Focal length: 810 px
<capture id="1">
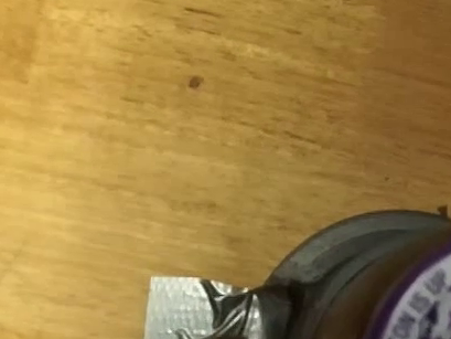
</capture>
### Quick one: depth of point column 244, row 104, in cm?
27.0

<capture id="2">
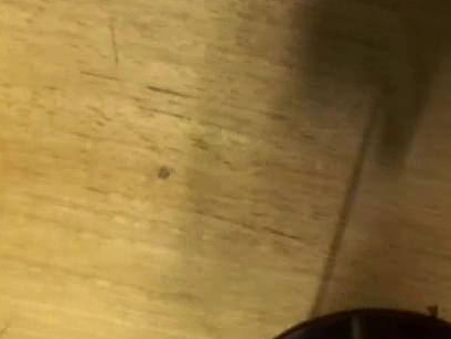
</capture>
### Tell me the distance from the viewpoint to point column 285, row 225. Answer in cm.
24.3

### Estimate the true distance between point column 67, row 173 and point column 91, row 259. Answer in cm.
2.8

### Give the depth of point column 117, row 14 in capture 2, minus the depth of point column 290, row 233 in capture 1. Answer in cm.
-3.5

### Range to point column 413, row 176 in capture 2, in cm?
23.3

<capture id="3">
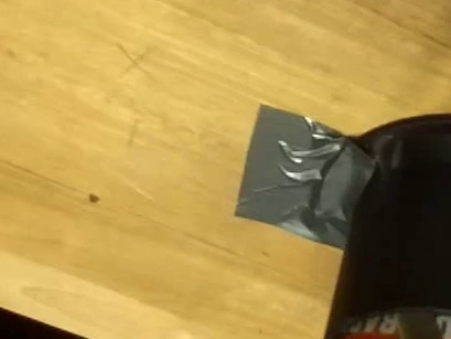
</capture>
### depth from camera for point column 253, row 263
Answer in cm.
36.6

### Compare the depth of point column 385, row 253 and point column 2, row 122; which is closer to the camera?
point column 385, row 253

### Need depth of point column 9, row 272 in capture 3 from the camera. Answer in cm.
43.1

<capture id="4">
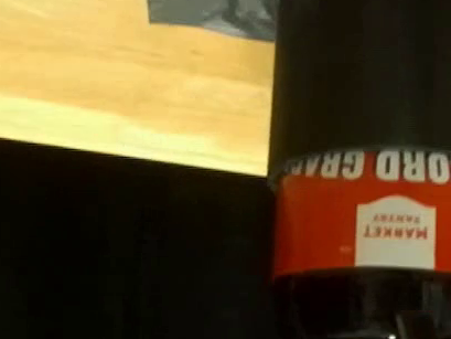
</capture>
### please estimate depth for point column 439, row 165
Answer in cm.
21.9

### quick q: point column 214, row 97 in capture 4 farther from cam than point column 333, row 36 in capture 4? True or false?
True

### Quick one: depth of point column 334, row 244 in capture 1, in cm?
25.5

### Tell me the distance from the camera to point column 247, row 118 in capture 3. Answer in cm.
29.3

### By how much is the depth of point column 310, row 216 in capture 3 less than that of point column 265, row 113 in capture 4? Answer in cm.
7.1

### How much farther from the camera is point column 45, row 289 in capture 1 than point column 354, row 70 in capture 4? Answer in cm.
3.4

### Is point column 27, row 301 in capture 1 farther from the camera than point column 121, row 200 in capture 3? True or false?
False

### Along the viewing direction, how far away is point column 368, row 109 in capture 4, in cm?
22.2

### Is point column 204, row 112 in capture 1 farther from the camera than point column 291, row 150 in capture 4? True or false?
True

